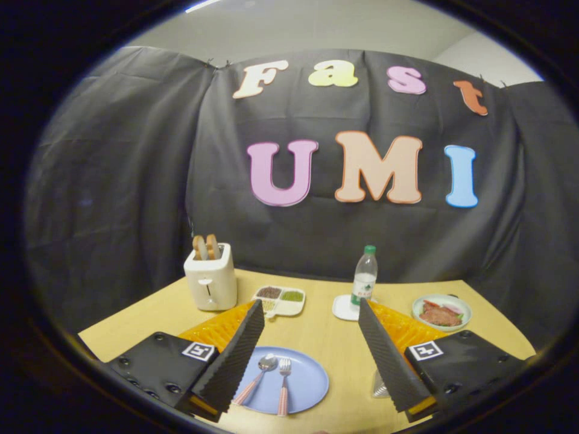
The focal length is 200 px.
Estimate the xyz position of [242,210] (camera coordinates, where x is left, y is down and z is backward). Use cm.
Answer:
(21.6, -3.7, -89.2)

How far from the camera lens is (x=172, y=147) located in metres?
0.87

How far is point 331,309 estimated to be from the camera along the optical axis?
0.53 meters

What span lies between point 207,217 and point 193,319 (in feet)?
2.03

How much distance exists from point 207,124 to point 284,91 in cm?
44.7

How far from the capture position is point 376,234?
73.0 cm

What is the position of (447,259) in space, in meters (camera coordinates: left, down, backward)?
(-0.670, 0.206, -0.628)

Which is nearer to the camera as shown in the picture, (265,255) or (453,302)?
(453,302)

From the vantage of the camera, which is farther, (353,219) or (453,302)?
(353,219)

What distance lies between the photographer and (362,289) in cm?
49.9

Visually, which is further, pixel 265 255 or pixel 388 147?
pixel 265 255

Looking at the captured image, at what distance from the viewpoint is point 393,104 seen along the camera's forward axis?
65.7cm

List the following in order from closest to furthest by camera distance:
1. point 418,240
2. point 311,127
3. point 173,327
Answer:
1. point 173,327
2. point 418,240
3. point 311,127

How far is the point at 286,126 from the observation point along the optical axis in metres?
0.81

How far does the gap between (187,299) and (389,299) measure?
2.264 feet

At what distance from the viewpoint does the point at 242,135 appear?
86.9 cm

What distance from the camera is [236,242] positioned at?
3.015ft

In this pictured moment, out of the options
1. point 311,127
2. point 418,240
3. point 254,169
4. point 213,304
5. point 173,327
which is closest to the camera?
point 173,327

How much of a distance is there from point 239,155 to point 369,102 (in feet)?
2.17

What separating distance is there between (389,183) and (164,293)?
3.231 ft

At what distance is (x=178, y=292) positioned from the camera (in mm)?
588

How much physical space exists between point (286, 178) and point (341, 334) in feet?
2.26

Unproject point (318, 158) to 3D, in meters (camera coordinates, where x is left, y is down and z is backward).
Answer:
(-0.114, -0.279, -0.775)
